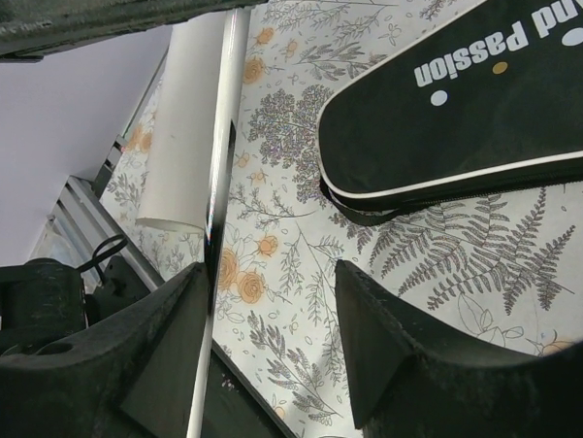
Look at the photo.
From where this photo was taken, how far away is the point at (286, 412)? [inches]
12.4 in

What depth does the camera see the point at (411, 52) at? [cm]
30.2 cm

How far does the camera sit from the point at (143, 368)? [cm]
7.7 cm

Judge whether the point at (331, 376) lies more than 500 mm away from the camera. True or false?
false

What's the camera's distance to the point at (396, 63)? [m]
0.308 m

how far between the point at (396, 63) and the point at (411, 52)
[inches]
0.5 in

